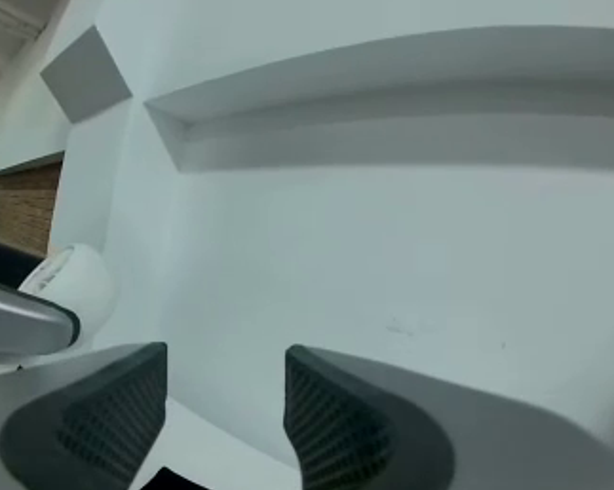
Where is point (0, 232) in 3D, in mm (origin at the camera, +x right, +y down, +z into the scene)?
(-2534, -16, 1566)

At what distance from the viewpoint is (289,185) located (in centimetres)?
58.8

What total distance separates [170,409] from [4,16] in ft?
10.812

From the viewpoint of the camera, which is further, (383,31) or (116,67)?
(116,67)

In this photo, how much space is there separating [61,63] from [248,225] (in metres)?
0.718

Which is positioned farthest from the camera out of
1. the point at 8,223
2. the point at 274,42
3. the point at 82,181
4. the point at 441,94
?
the point at 8,223

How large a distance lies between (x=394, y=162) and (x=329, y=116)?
0.164m

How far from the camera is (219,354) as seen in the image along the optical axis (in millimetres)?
624

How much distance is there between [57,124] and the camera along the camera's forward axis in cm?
89.8

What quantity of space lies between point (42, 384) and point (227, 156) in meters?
0.666

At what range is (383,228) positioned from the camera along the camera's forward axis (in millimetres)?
519

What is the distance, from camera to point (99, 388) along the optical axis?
0.195ft

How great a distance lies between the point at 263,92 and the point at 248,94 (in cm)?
3.6

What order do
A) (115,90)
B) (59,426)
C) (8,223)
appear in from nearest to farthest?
(59,426), (115,90), (8,223)

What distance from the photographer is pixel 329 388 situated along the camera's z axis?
0.090m

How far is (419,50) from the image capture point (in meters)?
0.387

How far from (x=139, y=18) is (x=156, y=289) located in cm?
73.5

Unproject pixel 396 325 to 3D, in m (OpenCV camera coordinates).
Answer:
(0.154, 0.138, 0.501)

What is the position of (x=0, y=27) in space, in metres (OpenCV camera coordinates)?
(-2.693, -1.978, 1.195)

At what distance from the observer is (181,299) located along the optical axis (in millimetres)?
678

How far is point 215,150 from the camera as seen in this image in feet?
2.199

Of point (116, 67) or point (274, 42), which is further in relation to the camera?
point (116, 67)

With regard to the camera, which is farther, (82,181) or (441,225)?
(82,181)
